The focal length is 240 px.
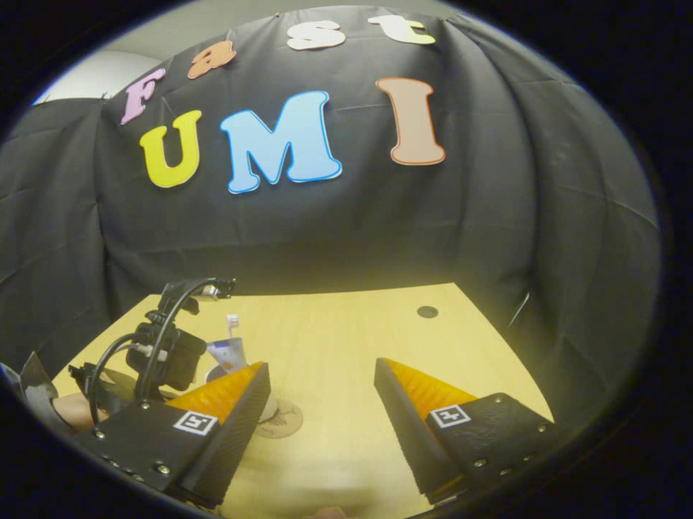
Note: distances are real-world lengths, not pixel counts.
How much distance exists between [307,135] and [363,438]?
742 millimetres

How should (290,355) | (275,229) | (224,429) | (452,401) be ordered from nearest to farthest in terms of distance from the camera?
1. (224,429)
2. (452,401)
3. (290,355)
4. (275,229)

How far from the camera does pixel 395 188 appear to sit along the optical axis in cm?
57.3

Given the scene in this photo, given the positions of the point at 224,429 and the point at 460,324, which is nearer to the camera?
the point at 224,429

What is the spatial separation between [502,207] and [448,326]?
41.1cm

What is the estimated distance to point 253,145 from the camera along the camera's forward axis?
21.97 inches

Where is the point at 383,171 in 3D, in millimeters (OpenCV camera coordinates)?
(102, -257, 558)

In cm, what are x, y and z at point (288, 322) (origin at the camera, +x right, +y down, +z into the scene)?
(-14.4, 18.2, 55.2)

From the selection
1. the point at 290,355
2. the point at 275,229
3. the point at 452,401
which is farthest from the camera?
the point at 275,229

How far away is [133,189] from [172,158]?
258mm

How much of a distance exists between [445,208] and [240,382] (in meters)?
0.632

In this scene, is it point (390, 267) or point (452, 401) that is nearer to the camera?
point (452, 401)

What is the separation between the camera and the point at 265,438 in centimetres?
22.4

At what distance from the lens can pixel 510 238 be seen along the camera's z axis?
57.6cm

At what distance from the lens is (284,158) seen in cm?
56.4

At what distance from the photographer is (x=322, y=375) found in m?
0.375

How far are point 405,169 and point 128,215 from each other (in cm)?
106.3

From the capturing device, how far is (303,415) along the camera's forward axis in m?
0.280

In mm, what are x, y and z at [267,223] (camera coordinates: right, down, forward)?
(-230, -121, 645)

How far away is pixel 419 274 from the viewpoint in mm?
669

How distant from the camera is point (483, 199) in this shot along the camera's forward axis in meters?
0.553

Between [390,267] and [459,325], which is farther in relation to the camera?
[390,267]

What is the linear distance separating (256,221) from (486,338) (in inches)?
27.75
